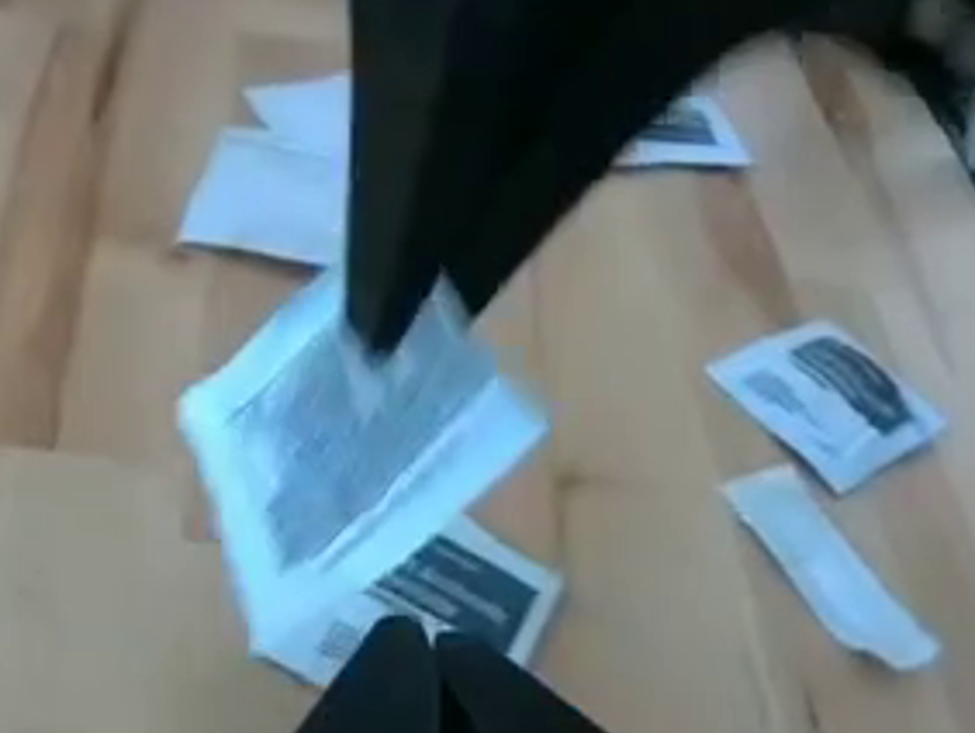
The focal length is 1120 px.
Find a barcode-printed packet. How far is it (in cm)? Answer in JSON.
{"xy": [803, 378], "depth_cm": 31.5}
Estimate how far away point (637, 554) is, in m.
0.264
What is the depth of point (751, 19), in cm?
14.1
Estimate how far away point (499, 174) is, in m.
0.146
